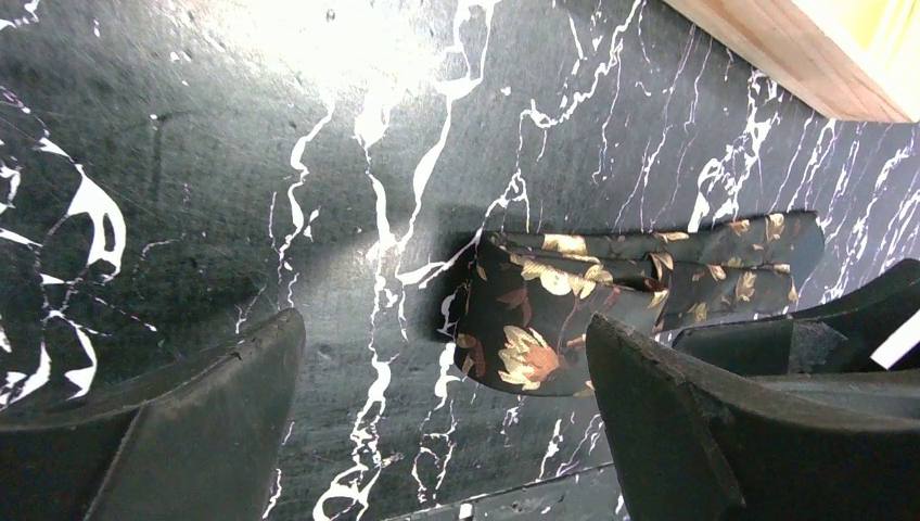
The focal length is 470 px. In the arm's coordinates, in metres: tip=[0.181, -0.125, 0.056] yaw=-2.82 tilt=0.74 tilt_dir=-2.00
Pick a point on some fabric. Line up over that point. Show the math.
Fabric: at (711, 270)
Going straight down, the gripper lands at: (384, 275)
Error right in the image ≈ 0.215 m
Error up in the image ≈ -0.037 m
Image right, in the arm's axes = (cos(yaw), sin(yaw)) = (cos(-2.82), sin(-2.82)) = (-0.949, -0.316)
Image up, in the arm's axes = (-sin(yaw), cos(yaw)) = (0.316, -0.949)
Move = error right × image right + error up × image up = 0.215 × (-0.949, -0.316) + (-0.037) × (0.316, -0.949) = (-0.216, -0.033) m
Goal = tip + move = (0.181, -0.125) + (-0.216, -0.033) = (-0.035, -0.158) m
Distance to move = √((-0.216)² + (-0.033)²) = 0.219 m
Lined up before moving (within 0.02 m)? 0.219 ≥ 0.02, so no
